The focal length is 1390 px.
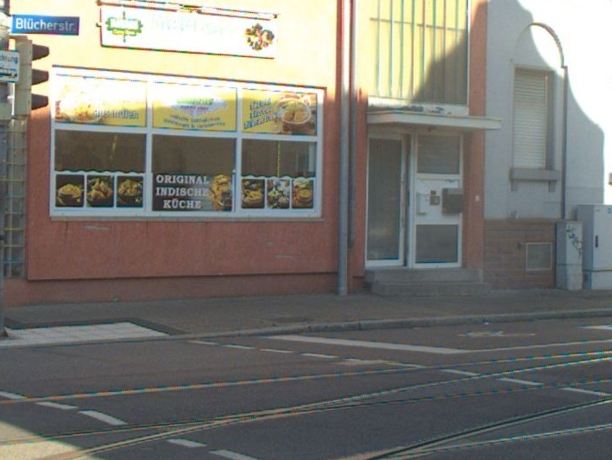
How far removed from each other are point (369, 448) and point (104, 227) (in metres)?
10.2

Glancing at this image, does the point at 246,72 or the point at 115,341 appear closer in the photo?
the point at 115,341

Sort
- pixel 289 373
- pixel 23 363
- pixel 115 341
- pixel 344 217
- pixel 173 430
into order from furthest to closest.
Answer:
pixel 344 217
pixel 115 341
pixel 23 363
pixel 289 373
pixel 173 430

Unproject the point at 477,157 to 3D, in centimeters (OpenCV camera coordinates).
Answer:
(279, -112, 2268)

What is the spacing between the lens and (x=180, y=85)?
62.4ft

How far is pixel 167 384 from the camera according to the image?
11415 mm

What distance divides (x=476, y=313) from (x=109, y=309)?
16.9 ft

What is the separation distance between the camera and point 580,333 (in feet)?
55.1

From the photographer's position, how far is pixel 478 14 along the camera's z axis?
22590 millimetres

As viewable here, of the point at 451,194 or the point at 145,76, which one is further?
the point at 451,194

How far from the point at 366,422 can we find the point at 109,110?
31.6ft

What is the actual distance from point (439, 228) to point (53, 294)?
781cm

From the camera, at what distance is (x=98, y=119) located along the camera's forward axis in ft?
59.9

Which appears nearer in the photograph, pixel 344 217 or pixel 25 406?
pixel 25 406

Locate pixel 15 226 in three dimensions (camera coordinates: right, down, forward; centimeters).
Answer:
(-369, -4, 1757)

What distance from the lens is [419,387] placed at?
11.4 m

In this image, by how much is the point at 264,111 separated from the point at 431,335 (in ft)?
16.0

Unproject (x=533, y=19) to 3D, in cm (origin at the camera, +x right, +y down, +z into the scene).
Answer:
(382, -337, 2347)

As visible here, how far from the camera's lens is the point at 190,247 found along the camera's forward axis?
751 inches

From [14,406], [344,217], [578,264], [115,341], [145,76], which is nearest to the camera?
[14,406]

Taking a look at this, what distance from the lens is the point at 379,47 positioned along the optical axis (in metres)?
21.4

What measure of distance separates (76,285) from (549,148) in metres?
9.70

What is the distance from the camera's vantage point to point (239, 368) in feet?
41.8
